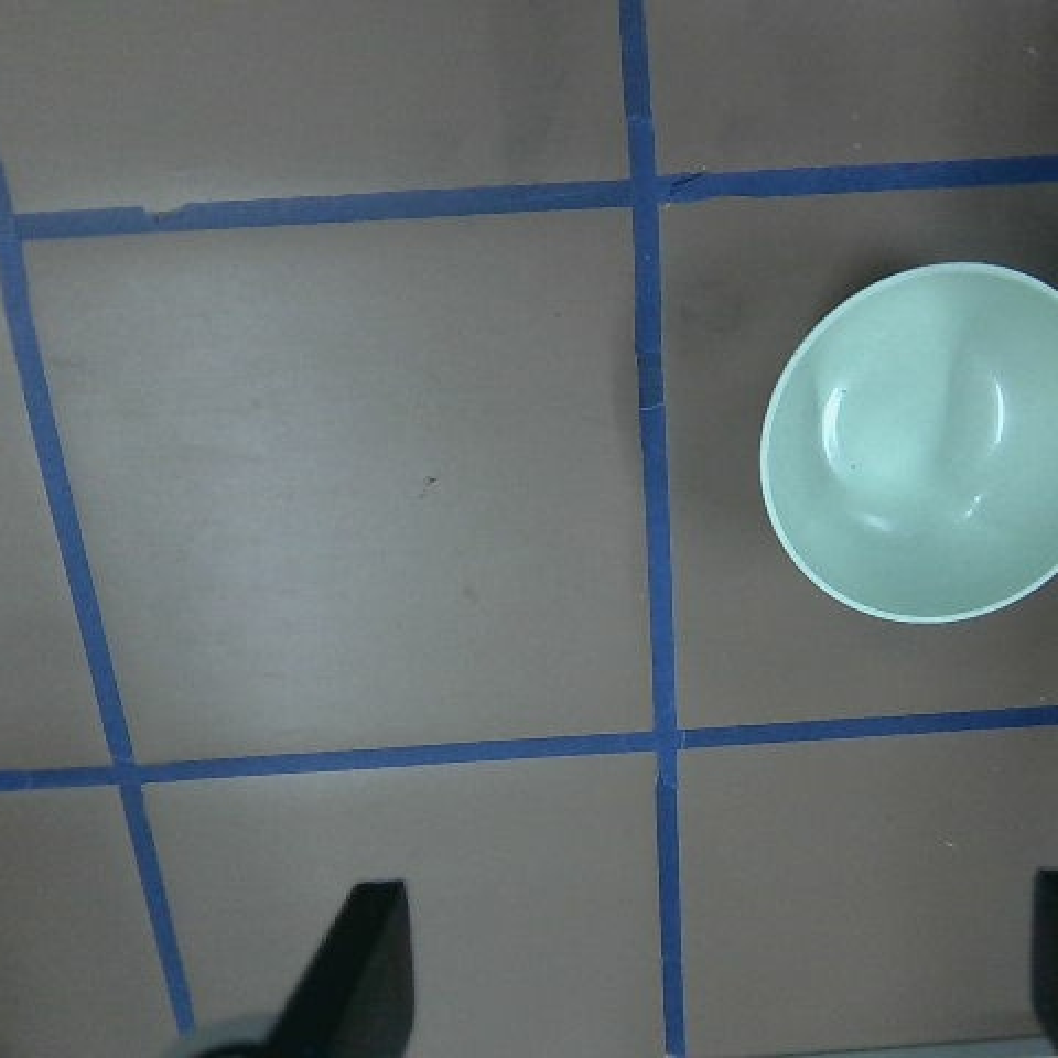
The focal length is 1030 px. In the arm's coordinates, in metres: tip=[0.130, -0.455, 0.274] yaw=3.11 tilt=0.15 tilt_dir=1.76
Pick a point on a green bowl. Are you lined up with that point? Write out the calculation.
Green bowl: pixel (946, 424)
Spot straight below the gripper: (645, 497)
Gap right in the image ≈ 0.123 m
Gap up in the image ≈ 0.030 m
Image right, in the arm's axes = (cos(yaw), sin(yaw)) = (cos(3.11), sin(3.11)) = (-1.000, 0.032)
Image up, in the arm's axes = (-sin(yaw), cos(yaw)) = (-0.032, -1.000)
Move = gap right × image right + gap up × image up = 0.123 × (-1.000, 0.032) + 0.030 × (-0.032, -1.000) = (-0.124, -0.026) m
New position = tip + move = (0.130, -0.455) + (-0.124, -0.026) = (0.006, -0.481) m
Distance to move = √((-0.124)² + (-0.026)²) = 0.127 m
Lined up (within 0.02 m)? 0.127 ≥ 0.02, so no
